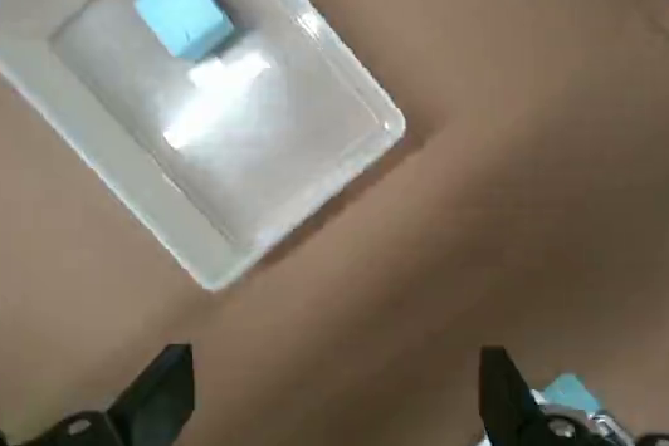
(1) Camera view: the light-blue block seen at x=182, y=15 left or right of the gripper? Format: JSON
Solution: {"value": "left"}
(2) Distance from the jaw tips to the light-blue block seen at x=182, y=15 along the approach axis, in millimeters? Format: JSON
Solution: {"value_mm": 314}
